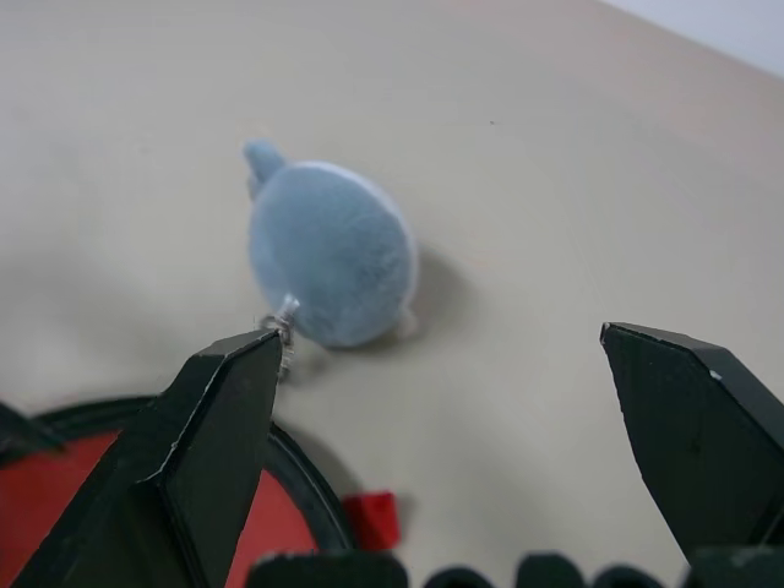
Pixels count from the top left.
(1) How far should the jaws open to grab the fluffy grey-blue ball near (333,245)?
[A] 2.8 inches
[B] 1.3 inches
Solution: A
